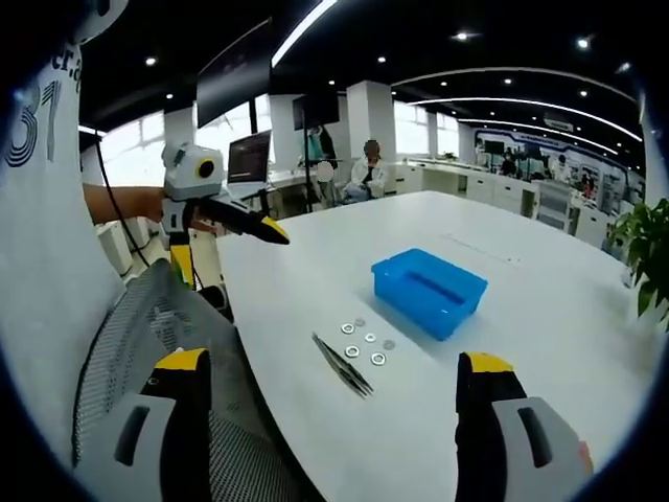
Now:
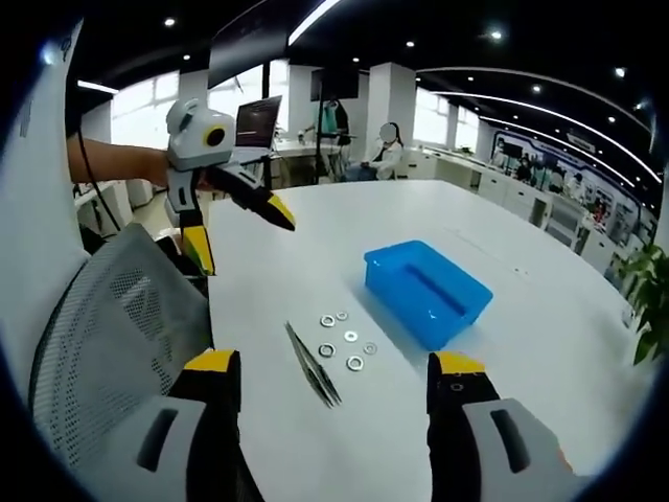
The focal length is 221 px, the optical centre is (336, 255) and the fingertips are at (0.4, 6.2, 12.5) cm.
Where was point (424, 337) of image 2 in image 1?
[435, 329]
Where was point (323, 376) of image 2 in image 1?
[353, 372]
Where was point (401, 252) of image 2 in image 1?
[402, 261]
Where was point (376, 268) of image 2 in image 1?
[383, 277]
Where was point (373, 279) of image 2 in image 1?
[381, 288]
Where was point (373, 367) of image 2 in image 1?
[394, 360]
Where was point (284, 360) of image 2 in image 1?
[316, 364]
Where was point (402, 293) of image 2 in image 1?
[409, 294]
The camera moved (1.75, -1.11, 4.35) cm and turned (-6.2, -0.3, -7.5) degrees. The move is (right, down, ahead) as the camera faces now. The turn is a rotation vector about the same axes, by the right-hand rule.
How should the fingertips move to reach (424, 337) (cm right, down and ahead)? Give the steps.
Match in image 1: (435, 329)
Lens distortion: too large to triangulate
Depth by eye ≈ 23.8 cm
Right of the camera ≈ 10.7 cm
Down from the camera ≈ 9.8 cm
From the fingertips = (right, down, depth) - fingertips = (10.7, 9.8, 23.8) - (0.4, 6.2, 12.5) = (10.3, 3.6, 11.3) cm
Between the fingers? no
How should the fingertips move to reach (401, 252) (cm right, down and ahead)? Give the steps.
Match in image 1: (402, 261)
Lens distortion: small
Corrected for the turn = (402, 261) rotated by (6.2, 0.3, 7.5) degrees = (404, 246)
Disparity in y = 246 - 252 = -6 px, too small to triangulate
Depth by eye ≈ 35.5 cm
Right of the camera ≈ 10.9 cm
Down from the camera ≈ -0.6 cm
From the fingertips = (right, down, depth) - fingertips = (10.9, -0.6, 35.5) - (0.4, 6.2, 12.5) = (10.5, -6.8, 23.0) cm
Between the fingers? no
